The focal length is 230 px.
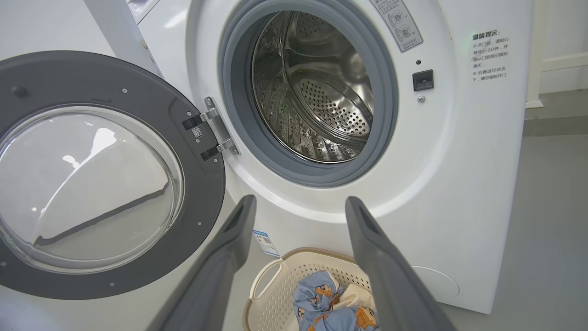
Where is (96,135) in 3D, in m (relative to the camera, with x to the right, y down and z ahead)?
(-0.335, -0.052, 0.374)

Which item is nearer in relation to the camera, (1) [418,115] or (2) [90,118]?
(1) [418,115]

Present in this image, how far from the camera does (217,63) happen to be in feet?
1.355

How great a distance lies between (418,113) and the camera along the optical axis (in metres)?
0.286

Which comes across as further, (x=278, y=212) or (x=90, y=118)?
(x=278, y=212)

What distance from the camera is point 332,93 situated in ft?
2.180

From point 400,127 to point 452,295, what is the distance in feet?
1.118

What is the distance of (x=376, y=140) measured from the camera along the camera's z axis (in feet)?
1.098

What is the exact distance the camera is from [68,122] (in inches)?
13.93

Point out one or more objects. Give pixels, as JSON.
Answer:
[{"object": "washing machine door", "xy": [92, 183]}]

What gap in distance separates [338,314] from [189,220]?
0.356 m

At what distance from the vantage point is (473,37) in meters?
0.206

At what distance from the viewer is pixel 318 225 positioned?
493 millimetres

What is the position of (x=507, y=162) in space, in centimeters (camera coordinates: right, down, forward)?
(24.5, -0.4, 24.7)

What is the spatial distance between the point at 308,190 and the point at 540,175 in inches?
29.10

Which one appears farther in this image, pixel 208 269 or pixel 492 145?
pixel 492 145

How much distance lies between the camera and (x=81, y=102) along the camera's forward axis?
357 millimetres

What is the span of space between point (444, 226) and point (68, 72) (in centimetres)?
63.6
